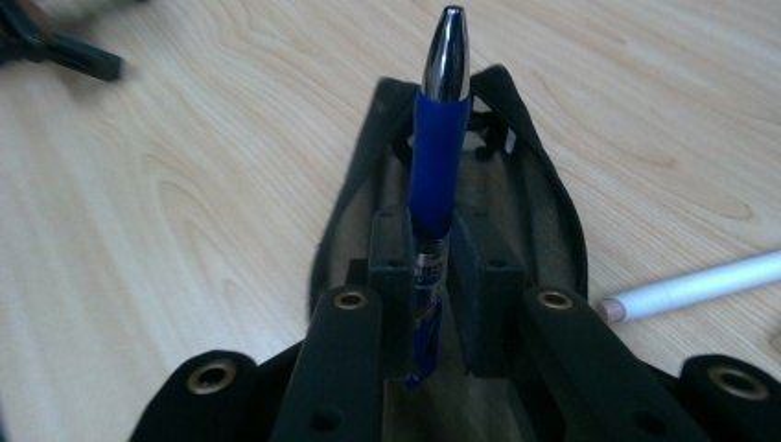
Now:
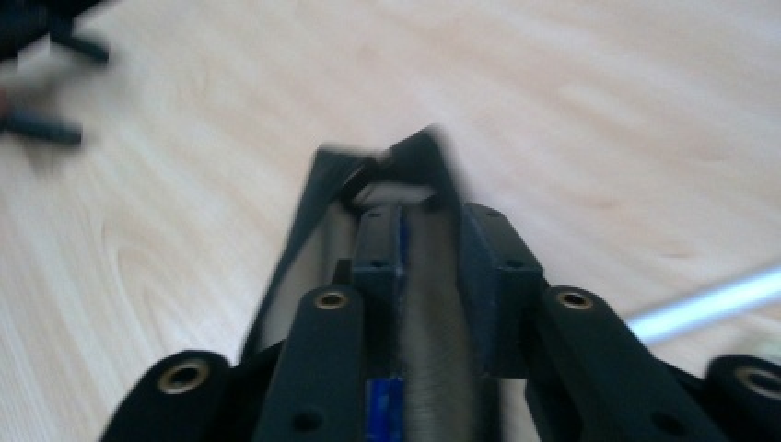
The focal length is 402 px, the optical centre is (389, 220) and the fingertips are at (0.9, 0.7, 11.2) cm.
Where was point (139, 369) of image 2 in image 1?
[181, 296]
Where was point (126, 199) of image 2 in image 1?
[166, 133]
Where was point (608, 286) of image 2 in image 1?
[665, 245]
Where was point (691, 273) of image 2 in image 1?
[754, 235]
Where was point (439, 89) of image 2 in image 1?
[498, 35]
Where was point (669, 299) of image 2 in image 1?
[729, 261]
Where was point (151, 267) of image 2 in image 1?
[192, 200]
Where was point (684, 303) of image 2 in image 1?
[743, 266]
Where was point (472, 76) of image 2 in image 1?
[533, 24]
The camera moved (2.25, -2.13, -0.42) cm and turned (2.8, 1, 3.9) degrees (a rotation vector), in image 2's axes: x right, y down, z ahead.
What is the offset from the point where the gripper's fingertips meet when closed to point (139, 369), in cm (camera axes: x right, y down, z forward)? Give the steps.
Match in image 1: (181, 296)
Lens distortion: small
Without the rotation = (181, 296) rotated by (-2.8, -1, -3.9) degrees = (176, 332)
Disparity in x = 176 - 139 = 37 px
Pixels from centre = 176 - 389 = -213 px
Depth = (focal length * move right - pixels from centre * move ahead) / disparity = (402 * 2.25 - (-213) * (-0.42)) / 37 = (904.5 - 89.46) / 37 = 815.04 / 37 = 22.0 cm
Right of the camera: about -13.9 cm
Down from the camera: about 8.2 cm
From the fingertips = (right, down, depth) - fingertips = (-13.9, 8.2, 22.0) - (0.9, 0.7, 11.2) = (-14.8, 7.5, 10.8) cm
Would closing now pinch that exact spot? no
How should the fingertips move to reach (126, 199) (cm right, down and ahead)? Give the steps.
Match in image 1: (166, 133)
Lens distortion: small
Without the rotation = (166, 133) rotated by (-2.8, -1, -3.9) degrees = (154, 168)
Disparity in y = 168 - 199 = -31 px
Pixels from centre = 168 - 220 = -52 px
Depth = (focal length * move down - pixels from centre * move ahead) / disparity = (402 * (-2.13) - (-52) * (-0.42)) / (-31) = (-856.26 - 21.84) / (-31) = -878.1 / (-31) = 28.3 cm
Right of the camera: about -18.8 cm
Down from the camera: about -1.5 cm
From the fingertips = (right, down, depth) - fingertips = (-18.8, -1.5, 28.3) - (0.9, 0.7, 11.2) = (-19.7, -2.2, 17.1) cm
Would closing now pinch that exact spot? no
